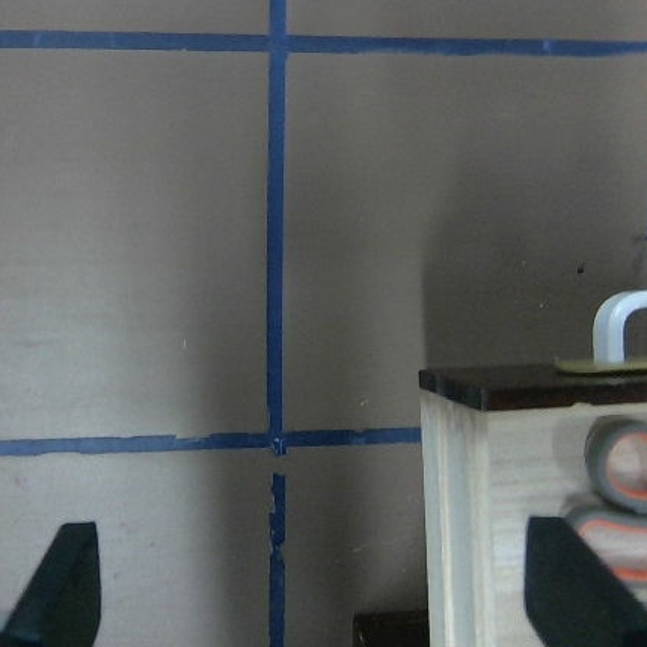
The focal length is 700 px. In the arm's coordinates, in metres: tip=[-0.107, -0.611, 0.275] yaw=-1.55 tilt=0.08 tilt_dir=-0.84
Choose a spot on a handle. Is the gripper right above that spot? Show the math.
Handle: at (619, 306)
Going straight down, the gripper lands at: (249, 354)
Offset right in the image ≈ 0.158 m
Offset up in the image ≈ 0.037 m
Image right, in the arm's axes = (cos(yaw), sin(yaw)) = (cos(-1.55), sin(-1.55)) = (0.021, -1.000)
Image up, in the arm's axes = (-sin(yaw), cos(yaw)) = (1.000, 0.021)
Move = offset right · image right + offset up · image up = 0.158 · (0.021, -1.000) + 0.037 · (1.000, 0.021) = (0.040, -0.157) m
Goal = tip + move = (-0.107, -0.611) + (0.040, -0.157) = (-0.067, -0.768) m
Length of the move = √(0.040² + (-0.157)²) = 0.162 m
Lined up (within 0.02 m)? 0.162 ≥ 0.02, so no
